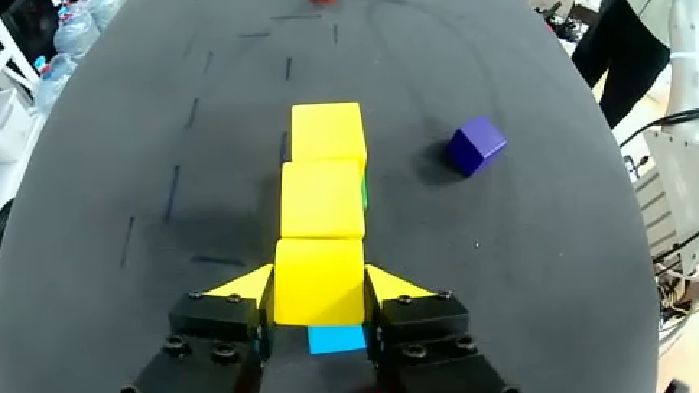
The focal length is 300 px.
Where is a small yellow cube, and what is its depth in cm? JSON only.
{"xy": [325, 129], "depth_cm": 13.0}
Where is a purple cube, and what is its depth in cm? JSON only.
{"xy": [475, 143], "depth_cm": 19.7}
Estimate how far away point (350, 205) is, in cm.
10.9
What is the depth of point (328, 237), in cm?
10.4
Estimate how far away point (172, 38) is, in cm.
32.1
